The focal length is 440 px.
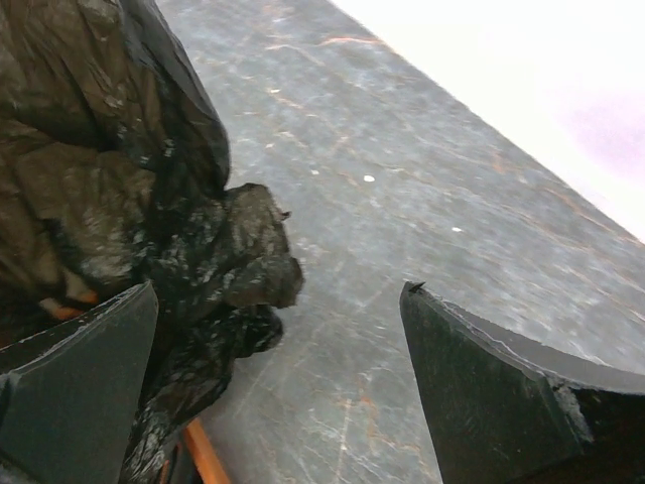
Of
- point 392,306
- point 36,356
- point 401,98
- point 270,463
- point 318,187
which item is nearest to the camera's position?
point 36,356

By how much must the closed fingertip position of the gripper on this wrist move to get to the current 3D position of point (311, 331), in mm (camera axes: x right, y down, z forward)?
(6, 60, 228)

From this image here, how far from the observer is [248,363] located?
1.187 ft

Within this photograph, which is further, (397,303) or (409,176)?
(409,176)

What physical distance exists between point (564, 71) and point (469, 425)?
428 mm

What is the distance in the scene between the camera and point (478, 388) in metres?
0.095

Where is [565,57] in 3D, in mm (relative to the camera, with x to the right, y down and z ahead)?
(221, -168, 419)

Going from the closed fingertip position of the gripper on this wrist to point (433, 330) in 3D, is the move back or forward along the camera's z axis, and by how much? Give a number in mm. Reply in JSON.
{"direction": "back", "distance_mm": 27}

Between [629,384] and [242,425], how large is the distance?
0.318 metres

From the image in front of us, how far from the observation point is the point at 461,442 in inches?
4.11

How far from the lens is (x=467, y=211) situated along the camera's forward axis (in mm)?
437

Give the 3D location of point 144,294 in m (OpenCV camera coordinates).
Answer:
(-0.056, 0.017, 0.132)

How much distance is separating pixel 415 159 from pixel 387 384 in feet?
0.756

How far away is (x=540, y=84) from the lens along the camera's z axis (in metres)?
0.449

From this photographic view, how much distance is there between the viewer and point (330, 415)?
0.347 meters

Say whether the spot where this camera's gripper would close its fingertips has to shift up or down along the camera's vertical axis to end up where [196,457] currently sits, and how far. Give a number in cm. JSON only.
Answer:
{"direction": "down", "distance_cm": 12.7}

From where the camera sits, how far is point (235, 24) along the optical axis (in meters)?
0.551

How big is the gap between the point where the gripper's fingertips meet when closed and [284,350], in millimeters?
232

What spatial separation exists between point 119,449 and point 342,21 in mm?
564

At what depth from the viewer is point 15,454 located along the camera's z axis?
0.219 feet

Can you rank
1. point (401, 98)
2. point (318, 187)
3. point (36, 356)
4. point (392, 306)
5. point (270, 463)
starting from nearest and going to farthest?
point (36, 356)
point (270, 463)
point (392, 306)
point (318, 187)
point (401, 98)

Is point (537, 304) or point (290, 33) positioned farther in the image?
point (290, 33)

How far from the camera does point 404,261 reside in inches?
16.16

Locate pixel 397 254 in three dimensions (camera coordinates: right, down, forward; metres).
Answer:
(0.069, 0.012, 0.413)

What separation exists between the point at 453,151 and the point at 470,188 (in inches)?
1.82

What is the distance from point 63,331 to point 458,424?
0.095m

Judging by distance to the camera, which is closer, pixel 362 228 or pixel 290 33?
pixel 362 228
